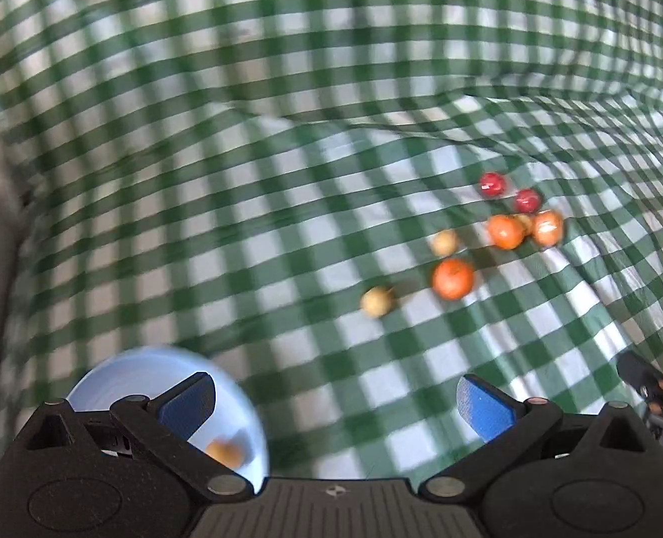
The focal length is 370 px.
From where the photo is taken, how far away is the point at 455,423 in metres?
0.274

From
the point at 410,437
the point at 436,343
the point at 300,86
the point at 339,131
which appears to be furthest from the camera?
the point at 300,86

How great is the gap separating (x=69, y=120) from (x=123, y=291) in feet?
0.910

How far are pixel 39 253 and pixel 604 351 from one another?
26.09 inches

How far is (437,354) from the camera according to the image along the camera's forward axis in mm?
312

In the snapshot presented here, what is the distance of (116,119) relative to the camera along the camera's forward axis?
421mm

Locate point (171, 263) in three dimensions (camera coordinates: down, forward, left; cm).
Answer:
(-0.7, 36.9, 16.9)

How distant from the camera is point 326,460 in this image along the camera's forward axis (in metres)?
0.261

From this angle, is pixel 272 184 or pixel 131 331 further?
pixel 272 184

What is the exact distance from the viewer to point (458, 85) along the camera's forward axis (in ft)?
1.688

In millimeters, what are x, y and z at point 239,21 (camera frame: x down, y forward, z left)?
(-322, 395, 119)

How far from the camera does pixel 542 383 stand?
28.9cm

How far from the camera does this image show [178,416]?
10.1 cm

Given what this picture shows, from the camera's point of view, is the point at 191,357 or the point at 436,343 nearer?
the point at 191,357

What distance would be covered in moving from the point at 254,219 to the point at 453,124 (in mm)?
319

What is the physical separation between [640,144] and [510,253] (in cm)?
47.5

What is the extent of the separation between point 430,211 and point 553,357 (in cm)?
20.5

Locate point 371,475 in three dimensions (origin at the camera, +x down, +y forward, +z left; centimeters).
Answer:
(15.8, 25.2, -3.0)

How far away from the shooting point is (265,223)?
395 millimetres

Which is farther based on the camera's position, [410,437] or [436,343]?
[436,343]

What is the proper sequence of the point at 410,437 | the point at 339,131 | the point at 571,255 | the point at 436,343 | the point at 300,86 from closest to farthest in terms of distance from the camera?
the point at 410,437, the point at 436,343, the point at 571,255, the point at 339,131, the point at 300,86

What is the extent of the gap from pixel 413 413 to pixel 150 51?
20.33 inches

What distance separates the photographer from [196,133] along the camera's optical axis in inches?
17.59
